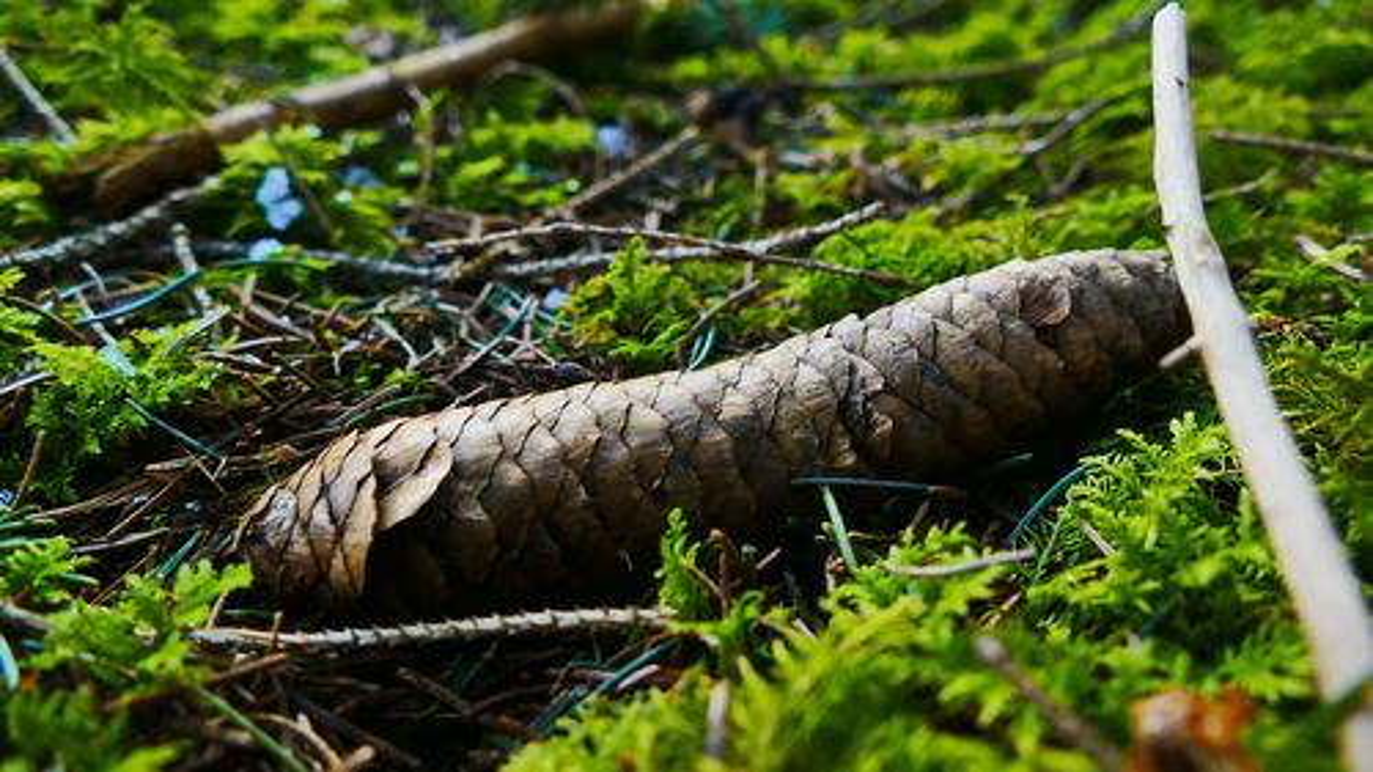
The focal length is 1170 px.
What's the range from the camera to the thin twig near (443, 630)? About 0.146m from the camera.
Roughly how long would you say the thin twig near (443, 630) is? Maybe 0.060m.
